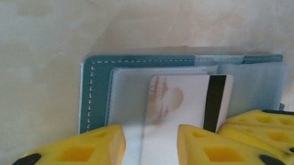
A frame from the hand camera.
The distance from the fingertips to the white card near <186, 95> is 3 centimeters.
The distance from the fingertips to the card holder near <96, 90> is 3 centimeters.
